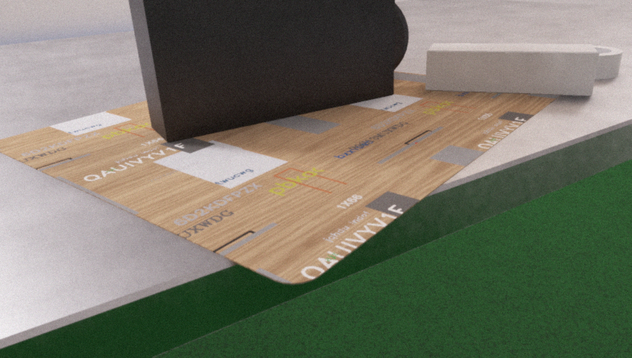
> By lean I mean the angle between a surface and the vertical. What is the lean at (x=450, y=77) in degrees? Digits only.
0
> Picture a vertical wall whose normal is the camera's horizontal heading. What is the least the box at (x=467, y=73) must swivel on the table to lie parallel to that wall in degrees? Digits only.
19
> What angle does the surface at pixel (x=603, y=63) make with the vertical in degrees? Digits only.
0
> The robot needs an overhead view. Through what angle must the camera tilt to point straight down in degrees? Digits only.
66
